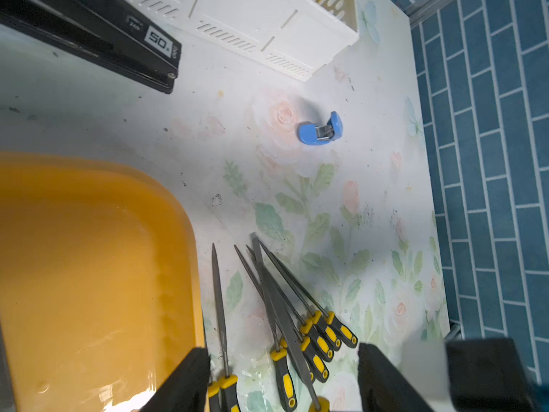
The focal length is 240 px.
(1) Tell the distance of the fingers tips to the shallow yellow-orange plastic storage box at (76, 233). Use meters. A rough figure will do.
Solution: 0.17
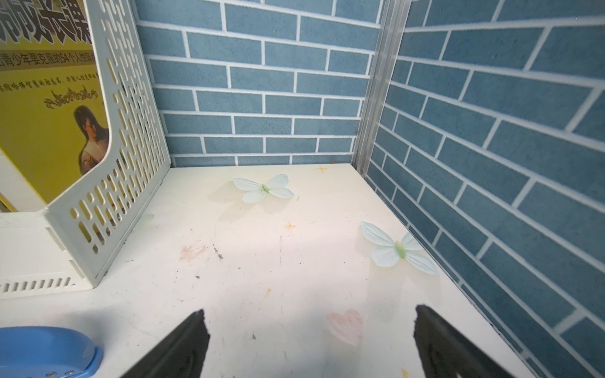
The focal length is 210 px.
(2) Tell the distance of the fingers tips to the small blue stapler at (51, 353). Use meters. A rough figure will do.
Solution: 0.18
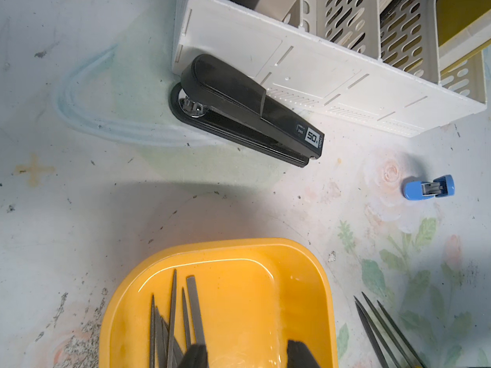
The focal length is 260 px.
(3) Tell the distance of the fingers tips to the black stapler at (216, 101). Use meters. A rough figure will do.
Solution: 0.17
